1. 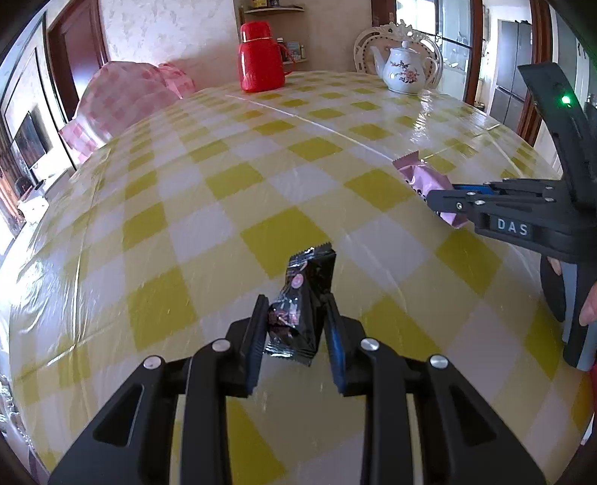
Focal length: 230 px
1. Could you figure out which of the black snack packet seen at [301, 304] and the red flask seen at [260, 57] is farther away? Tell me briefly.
The red flask is more distant.
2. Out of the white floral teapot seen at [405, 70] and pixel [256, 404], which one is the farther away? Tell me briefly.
I think the white floral teapot seen at [405, 70].
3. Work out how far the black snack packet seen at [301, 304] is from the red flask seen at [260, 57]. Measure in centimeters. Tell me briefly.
About 69.2 centimetres apart.
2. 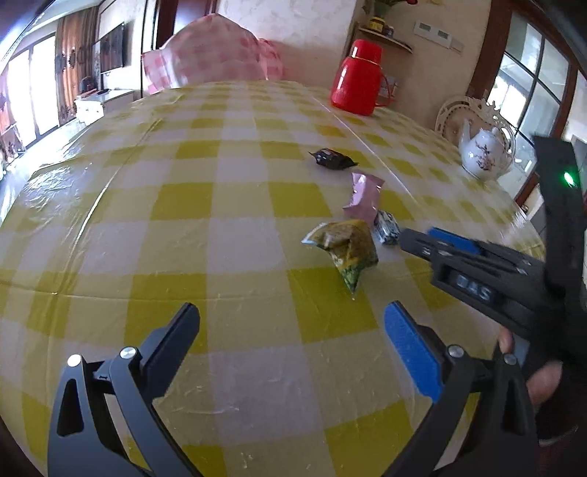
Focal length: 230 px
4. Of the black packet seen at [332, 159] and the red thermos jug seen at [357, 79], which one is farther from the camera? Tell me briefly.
The farther one is the red thermos jug.
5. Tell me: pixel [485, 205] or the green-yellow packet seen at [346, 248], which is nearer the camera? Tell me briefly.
The nearer one is the green-yellow packet seen at [346, 248].
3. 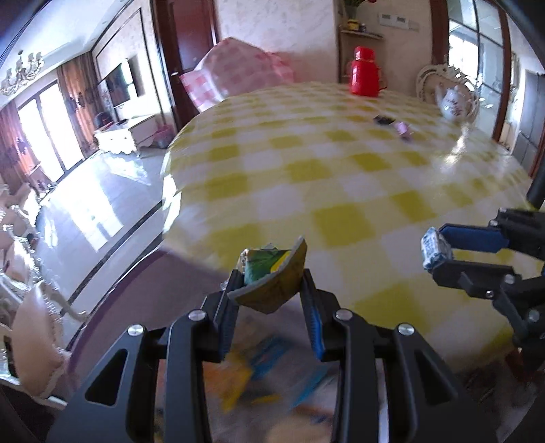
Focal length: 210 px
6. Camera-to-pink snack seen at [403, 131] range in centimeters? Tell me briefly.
Maybe 37.4 centimetres.
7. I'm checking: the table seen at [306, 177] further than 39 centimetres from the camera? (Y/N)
N
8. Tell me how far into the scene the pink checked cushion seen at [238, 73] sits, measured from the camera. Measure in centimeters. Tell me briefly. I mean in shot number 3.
It's roughly 105.1 centimetres from the lens.
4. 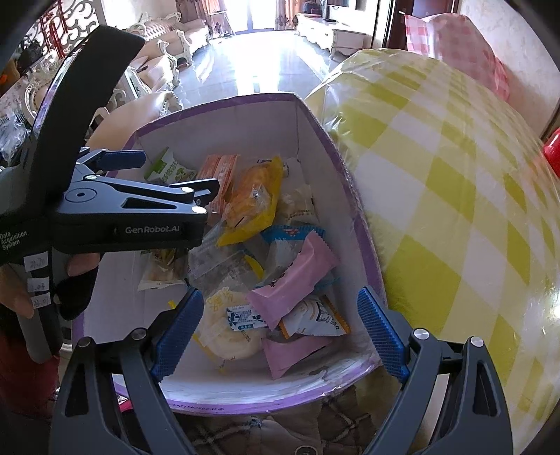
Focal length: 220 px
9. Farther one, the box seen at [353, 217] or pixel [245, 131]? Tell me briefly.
Farther: pixel [245, 131]
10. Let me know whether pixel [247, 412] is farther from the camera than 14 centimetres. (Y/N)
N
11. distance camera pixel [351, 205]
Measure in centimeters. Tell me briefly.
Approximately 15.5 centimetres.
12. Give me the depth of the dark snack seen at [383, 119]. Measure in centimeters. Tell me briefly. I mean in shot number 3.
Around 43.7 centimetres.
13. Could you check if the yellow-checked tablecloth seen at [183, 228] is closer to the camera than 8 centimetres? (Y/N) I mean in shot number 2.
N
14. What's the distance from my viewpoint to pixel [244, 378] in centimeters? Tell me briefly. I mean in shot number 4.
It's roughly 16.8 centimetres from the lens.
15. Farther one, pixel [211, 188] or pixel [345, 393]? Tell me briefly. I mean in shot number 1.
pixel [211, 188]
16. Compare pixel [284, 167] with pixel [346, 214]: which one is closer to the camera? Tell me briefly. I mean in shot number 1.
Going with pixel [346, 214].
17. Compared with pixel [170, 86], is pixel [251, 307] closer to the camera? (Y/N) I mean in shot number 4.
Y
